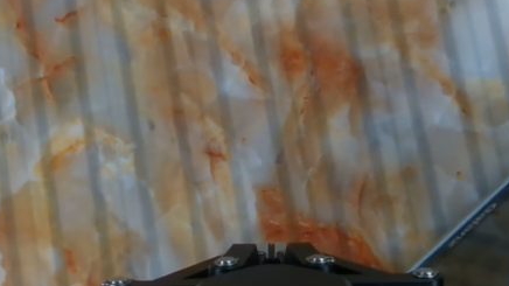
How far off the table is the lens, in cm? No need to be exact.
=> 45
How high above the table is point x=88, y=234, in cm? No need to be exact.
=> 0
